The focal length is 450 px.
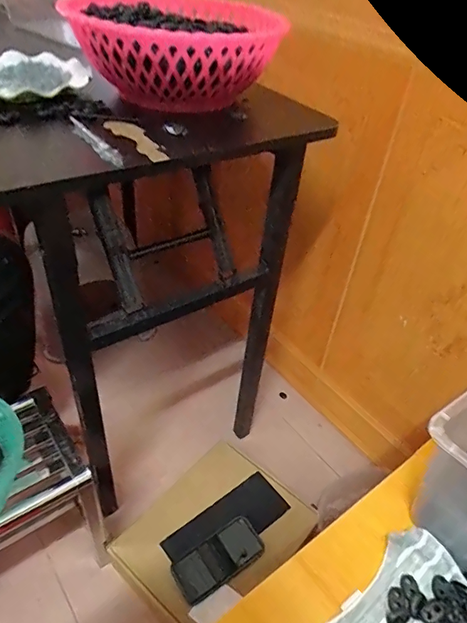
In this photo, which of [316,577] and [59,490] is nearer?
[316,577]

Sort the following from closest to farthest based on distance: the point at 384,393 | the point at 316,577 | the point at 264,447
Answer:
1. the point at 316,577
2. the point at 384,393
3. the point at 264,447

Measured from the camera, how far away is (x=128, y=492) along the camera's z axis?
103.1cm

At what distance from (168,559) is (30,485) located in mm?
307

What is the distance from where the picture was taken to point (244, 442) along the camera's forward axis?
1.120 m

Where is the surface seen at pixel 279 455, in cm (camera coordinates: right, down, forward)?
(11.6, 36.3, 113.1)

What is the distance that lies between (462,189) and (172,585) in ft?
2.706

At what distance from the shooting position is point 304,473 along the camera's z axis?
109.4 centimetres

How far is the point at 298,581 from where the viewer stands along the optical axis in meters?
0.409

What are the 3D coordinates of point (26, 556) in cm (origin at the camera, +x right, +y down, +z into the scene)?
(-40.1, 47.5, 86.8)

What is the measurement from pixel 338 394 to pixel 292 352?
155 mm

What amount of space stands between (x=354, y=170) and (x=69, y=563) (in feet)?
3.073

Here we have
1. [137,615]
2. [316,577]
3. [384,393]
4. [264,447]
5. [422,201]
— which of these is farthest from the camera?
[264,447]

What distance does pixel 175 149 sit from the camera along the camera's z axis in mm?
534

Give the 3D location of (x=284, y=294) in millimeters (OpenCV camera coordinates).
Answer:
(126, -41, 1114)

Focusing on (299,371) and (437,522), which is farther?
(299,371)

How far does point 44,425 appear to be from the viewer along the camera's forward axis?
74.7cm

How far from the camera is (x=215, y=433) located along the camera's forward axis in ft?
3.694

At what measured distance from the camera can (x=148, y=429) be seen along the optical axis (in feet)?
3.649

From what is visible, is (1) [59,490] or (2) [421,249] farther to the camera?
(2) [421,249]

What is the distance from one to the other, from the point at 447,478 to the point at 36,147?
63.7 centimetres

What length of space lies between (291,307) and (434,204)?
458 mm

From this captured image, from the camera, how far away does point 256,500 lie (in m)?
0.913
